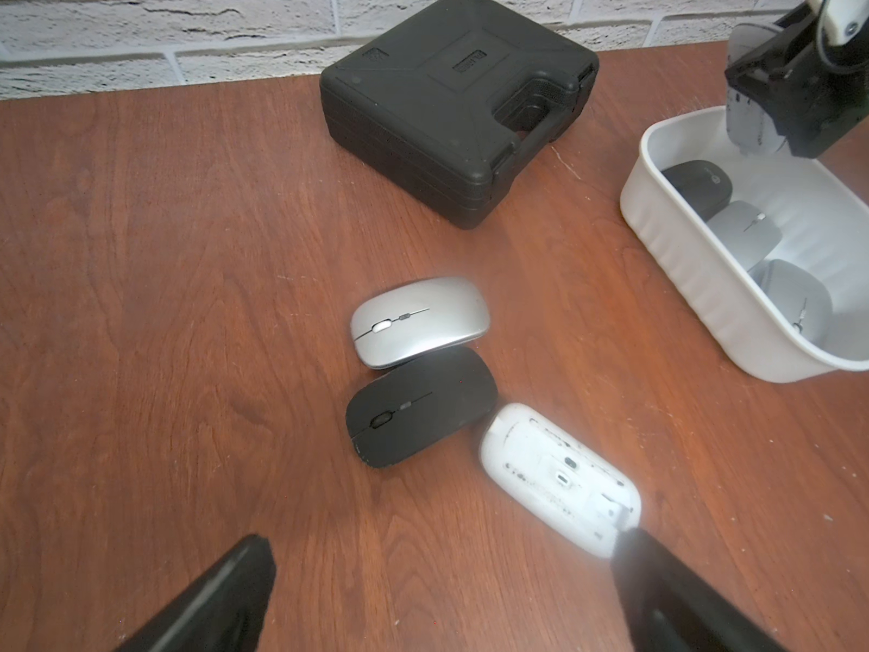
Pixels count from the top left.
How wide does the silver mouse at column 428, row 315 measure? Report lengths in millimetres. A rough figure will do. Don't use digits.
fifty-four millimetres

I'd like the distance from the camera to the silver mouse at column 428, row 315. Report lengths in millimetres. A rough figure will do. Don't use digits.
two hundred eighty-two millimetres

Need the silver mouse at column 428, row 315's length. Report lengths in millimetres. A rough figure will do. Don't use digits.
one hundred seven millimetres

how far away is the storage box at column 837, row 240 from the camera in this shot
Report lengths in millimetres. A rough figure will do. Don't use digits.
three hundred thirty-four millimetres

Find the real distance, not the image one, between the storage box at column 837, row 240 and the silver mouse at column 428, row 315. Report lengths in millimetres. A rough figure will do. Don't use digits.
three hundred eighty-one millimetres

